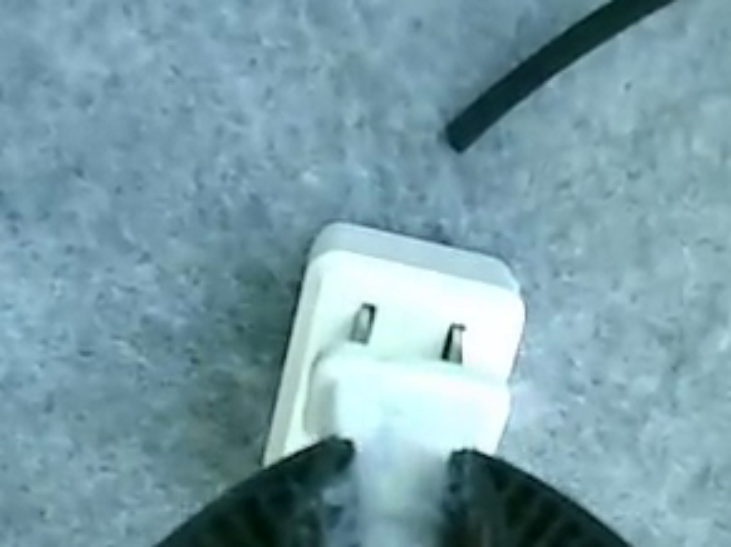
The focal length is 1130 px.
1. I want to know how far the white two-prong plug near (395, 425) is from the camera.
Around 13.2 centimeters.
2. Of the spot at (503, 249) and the spot at (501, 510), which one is farther from the camera?
The spot at (503, 249).
3. What's the distance to the small white socket near (410, 292) from the camera position?
Around 13.6 centimeters.
4. Let me know the depth of the spot at (86, 322).
Around 14.5 centimeters.
